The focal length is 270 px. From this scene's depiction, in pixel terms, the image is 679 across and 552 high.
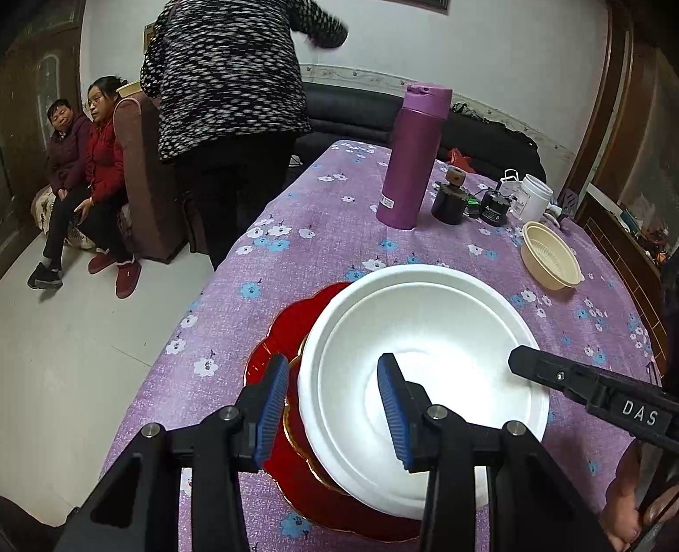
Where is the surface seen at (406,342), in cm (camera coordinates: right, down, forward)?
(4.4, 4.4, 17.1)

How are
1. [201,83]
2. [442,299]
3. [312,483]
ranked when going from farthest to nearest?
[201,83] → [442,299] → [312,483]

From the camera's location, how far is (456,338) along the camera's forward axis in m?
0.171

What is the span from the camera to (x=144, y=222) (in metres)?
1.104

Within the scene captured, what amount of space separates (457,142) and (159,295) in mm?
1813

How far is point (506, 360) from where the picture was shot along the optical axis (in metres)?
0.147

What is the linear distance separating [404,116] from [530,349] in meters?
0.314

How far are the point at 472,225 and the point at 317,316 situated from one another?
383 mm

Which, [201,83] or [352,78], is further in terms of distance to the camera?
[352,78]

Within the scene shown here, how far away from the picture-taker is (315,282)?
289 mm

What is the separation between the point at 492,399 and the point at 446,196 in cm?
36.6

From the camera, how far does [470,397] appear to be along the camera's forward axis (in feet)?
0.483

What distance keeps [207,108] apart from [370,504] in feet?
2.459

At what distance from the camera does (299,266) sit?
0.298 meters

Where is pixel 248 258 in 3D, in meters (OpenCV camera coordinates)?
(-0.104, -0.021, 0.296)

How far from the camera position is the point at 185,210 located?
4.059 feet

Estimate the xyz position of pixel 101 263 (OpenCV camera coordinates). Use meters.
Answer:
(-1.410, -0.101, 1.143)

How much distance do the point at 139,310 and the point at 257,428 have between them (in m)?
1.372

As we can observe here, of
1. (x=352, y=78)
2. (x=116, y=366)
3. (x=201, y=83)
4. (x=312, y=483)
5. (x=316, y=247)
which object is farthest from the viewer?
(x=352, y=78)

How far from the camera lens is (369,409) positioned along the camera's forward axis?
5.52 inches

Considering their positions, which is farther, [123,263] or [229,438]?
[123,263]

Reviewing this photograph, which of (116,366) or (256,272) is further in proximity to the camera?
(116,366)

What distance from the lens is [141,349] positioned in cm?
92.0
